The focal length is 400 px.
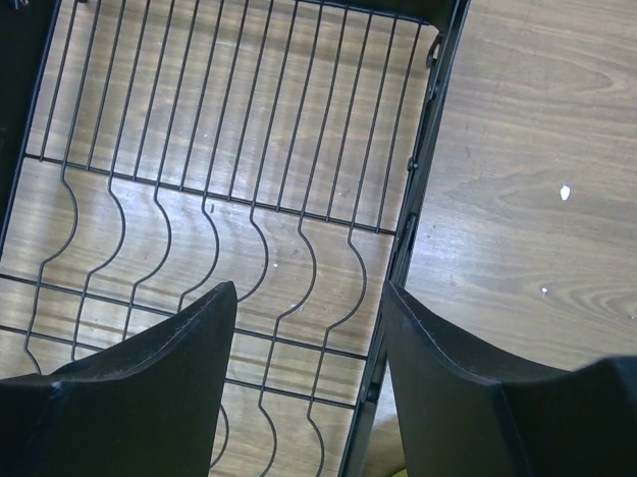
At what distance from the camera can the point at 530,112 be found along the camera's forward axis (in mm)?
297

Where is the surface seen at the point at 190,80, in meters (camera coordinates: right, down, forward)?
(-0.099, -0.123, 0.309)

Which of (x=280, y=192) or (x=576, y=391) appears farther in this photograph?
(x=280, y=192)

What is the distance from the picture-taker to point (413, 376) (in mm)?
94

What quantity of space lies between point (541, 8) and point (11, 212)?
1.439 ft

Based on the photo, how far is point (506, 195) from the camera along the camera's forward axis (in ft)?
0.97

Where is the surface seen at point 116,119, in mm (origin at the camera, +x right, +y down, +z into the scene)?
(-157, -93, 312)

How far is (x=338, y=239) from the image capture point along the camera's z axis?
303 mm

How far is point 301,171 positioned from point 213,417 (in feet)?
0.70

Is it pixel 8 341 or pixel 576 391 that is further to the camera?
pixel 8 341

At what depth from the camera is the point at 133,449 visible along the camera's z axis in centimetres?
7.0

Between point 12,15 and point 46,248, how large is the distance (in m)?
0.16

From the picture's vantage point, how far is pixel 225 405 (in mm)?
306

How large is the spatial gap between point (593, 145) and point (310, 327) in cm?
25.3

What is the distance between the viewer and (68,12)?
0.31 m

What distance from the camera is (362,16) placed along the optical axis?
0.993ft

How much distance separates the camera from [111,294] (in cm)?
31.1

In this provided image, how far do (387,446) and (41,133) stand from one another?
0.36 metres

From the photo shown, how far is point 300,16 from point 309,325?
23.6cm

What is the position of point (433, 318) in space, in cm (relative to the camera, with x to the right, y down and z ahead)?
(3.0, 2.1, 10.3)

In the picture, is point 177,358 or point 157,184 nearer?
point 177,358

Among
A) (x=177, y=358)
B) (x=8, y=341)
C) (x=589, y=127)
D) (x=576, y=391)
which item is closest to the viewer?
(x=576, y=391)

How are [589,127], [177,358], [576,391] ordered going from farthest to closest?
[589,127], [177,358], [576,391]
